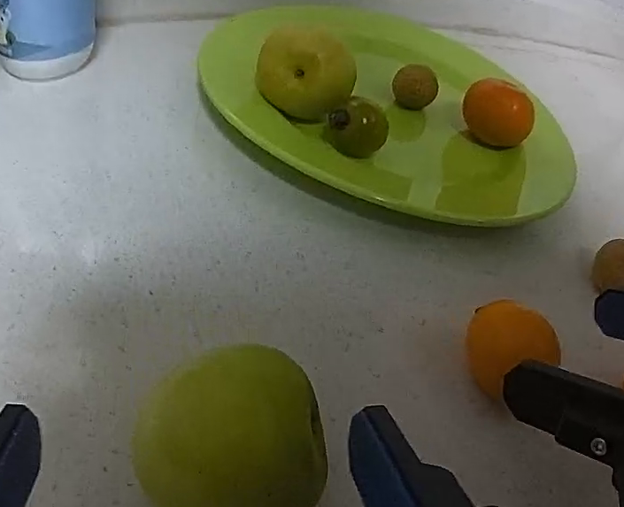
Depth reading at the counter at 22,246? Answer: 18.6 centimetres.
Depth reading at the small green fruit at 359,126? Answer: 24.6 centimetres.
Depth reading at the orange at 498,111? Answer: 28.0 centimetres.
